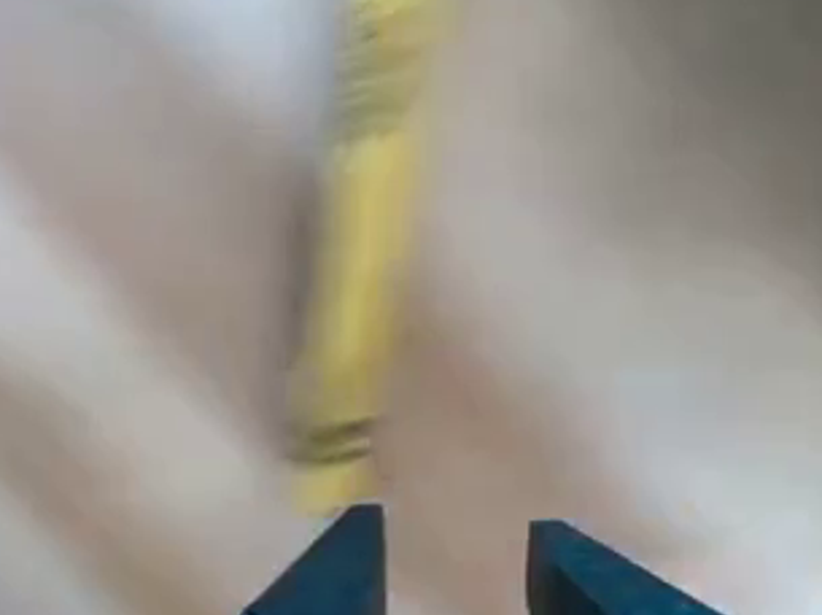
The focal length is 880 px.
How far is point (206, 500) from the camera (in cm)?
13.6
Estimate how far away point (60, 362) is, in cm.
13.0
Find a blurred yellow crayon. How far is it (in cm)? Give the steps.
Pixel: (365, 265)
Edges: (325, 206), (411, 217)
Apparent size = √((411 − 325)² + (217 − 206)²) = 87 px
Real size ≈ 1.1 cm
Depth = focal length × real size ÷ apparent size = 880 × 1.1 ÷ 87 = 11.1 cm
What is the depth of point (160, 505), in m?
0.14
